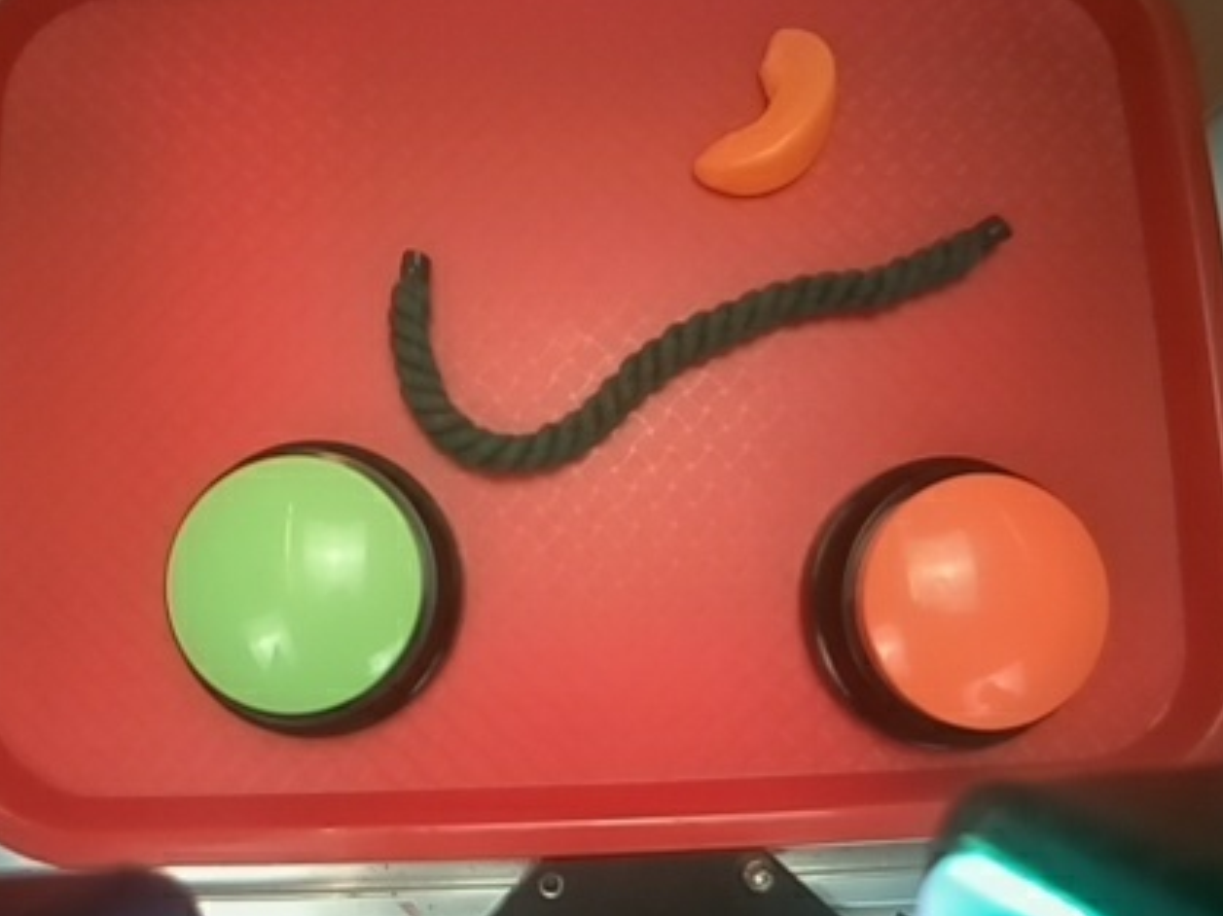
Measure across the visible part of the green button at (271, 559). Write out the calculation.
Actual size ≈ 6.9 cm
Opposite edges: (205, 494), (387, 675)
Size in pixels = √((387 - 205)² + (675 - 494)²) = 257 px
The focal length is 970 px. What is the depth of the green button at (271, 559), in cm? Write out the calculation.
Depth = focal length × actual size / size in pixels = 970 × 6.9 / 257 = 26.0 cm
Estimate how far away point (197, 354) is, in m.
0.302
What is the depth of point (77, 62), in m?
0.311
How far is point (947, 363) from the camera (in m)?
0.306
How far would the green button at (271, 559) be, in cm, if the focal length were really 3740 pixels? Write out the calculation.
Depth = focal length × actual size / size in pixels = 3740 × 6.9 / 257 = 100.4 cm
